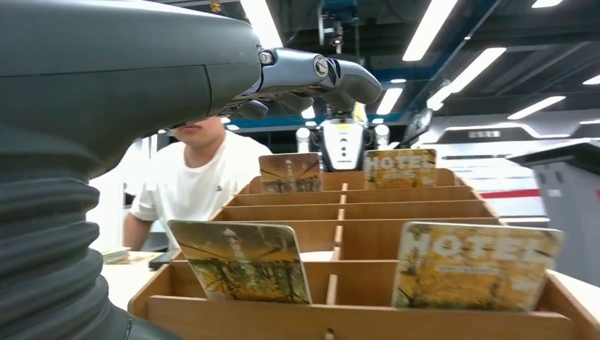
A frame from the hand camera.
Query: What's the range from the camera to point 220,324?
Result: ~150 millimetres.
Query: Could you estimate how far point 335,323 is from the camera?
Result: ~139 millimetres.
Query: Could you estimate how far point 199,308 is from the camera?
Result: ~153 millimetres.
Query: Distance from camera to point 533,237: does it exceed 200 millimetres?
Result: No.
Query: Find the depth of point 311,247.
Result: ~223 millimetres.
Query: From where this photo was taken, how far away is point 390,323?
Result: ~134 millimetres.
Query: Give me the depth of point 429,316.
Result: ~132 millimetres.
